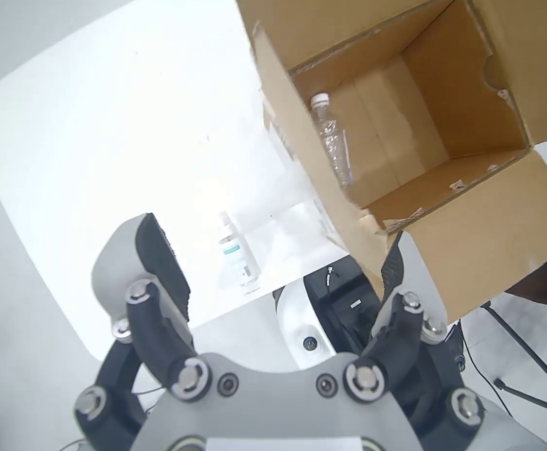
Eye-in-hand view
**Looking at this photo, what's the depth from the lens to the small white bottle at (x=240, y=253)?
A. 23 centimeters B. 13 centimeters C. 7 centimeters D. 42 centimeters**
D

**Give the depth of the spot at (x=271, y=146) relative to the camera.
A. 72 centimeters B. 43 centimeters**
B

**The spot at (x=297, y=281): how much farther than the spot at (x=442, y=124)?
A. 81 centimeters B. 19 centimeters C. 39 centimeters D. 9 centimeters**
C

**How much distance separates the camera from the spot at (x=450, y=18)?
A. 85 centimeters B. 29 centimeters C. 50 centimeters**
B

